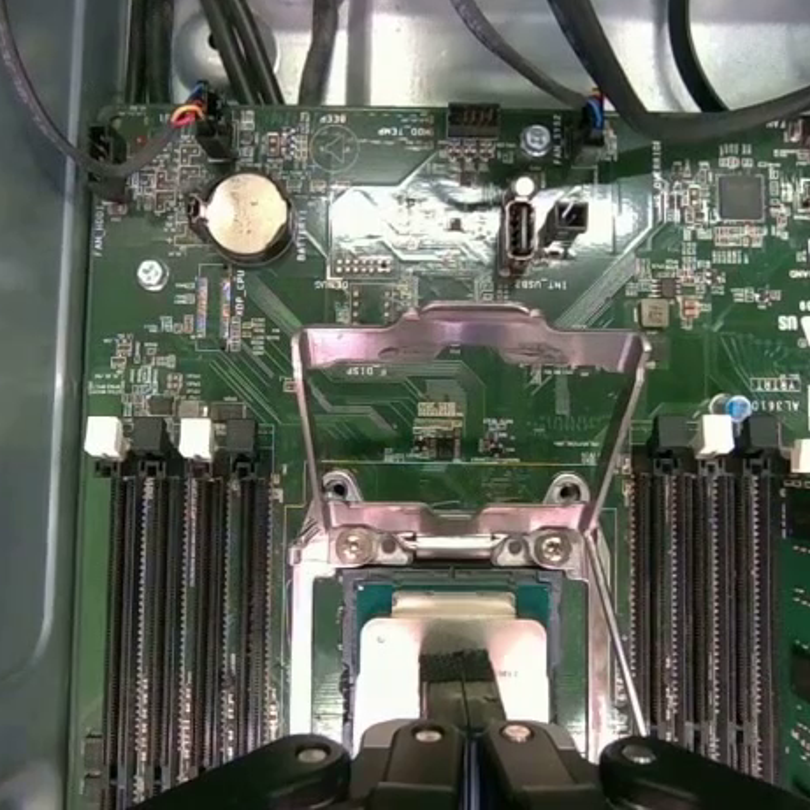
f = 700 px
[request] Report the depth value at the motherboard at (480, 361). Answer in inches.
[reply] The motherboard at (480, 361) sits about 6.7 inches away.
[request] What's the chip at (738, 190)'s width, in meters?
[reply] 0.012 meters, roughly.
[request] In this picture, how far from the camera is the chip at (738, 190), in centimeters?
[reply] Estimated at 17.4 centimeters.
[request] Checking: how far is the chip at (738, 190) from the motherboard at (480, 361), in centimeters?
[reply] Estimated: 7.8 centimeters.
